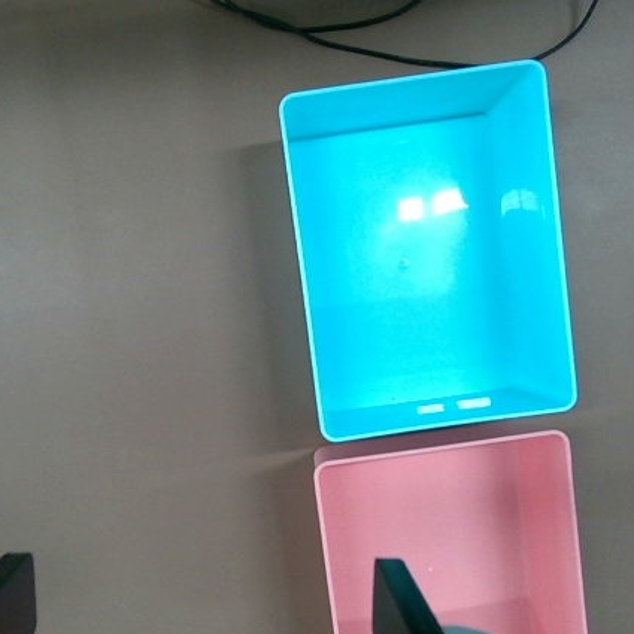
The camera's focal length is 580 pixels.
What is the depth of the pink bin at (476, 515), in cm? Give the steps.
Physical size ≈ 25.4 cm
Edges: (330, 589), (578, 557)
Size in pixels = √((578 − 330)² + (589 − 557)²) = 250 px
Depth = focal length × physical size ÷ size in pixels = 580 × 25.4 ÷ 250 = 58.9 cm
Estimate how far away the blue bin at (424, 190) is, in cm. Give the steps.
Physical size ≈ 25.3 cm
Edges: (301, 267), (560, 234)
Size in pixels = √((560 − 301)² + (267 − 234)²) = 261 px
Depth = focal length × physical size ÷ size in pixels = 580 × 25.3 ÷ 261 = 56.2 cm
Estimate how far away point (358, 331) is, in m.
0.635
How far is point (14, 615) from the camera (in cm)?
13.7
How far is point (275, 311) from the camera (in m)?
0.631
